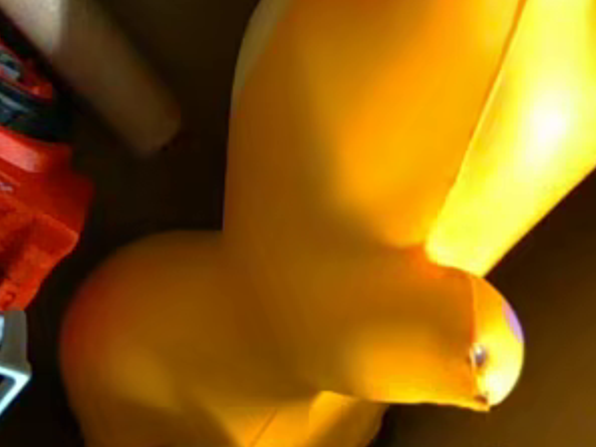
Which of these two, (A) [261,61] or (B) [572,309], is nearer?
(A) [261,61]

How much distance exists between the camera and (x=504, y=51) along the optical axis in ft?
0.283

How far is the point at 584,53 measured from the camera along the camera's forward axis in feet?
0.299

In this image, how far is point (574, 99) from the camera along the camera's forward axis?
0.093 m

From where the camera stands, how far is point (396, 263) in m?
0.094

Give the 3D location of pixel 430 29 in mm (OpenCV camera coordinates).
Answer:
(17, -25, 86)

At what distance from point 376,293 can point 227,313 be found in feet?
0.082

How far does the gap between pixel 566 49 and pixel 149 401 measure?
8.0 centimetres

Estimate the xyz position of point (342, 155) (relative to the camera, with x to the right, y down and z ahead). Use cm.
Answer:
(0.6, -0.9, 9.2)

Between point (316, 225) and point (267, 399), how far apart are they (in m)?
0.031

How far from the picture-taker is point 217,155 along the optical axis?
14.4 cm

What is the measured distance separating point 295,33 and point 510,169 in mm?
35

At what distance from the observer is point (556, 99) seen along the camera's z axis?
0.091 m

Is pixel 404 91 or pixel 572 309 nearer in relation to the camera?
pixel 404 91

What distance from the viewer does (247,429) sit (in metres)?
0.106

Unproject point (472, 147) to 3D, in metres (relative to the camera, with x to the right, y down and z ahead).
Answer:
(0.023, -0.010, 0.091)

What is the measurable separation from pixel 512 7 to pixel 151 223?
3.60 inches

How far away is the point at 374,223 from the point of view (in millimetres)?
94

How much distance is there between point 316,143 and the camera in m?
0.093

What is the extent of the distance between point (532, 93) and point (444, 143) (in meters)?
0.013
